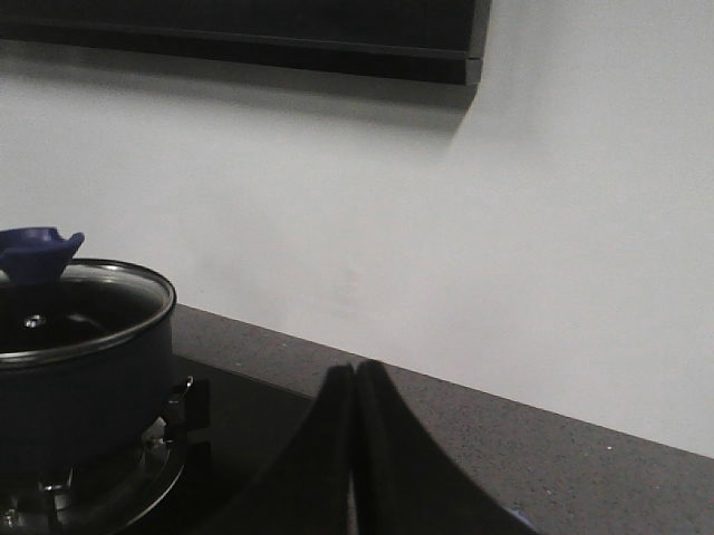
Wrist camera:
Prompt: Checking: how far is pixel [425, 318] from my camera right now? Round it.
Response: 58 cm.

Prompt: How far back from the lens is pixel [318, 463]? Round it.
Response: 7 cm.

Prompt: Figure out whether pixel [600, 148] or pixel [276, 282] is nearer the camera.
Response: Pixel [600, 148].

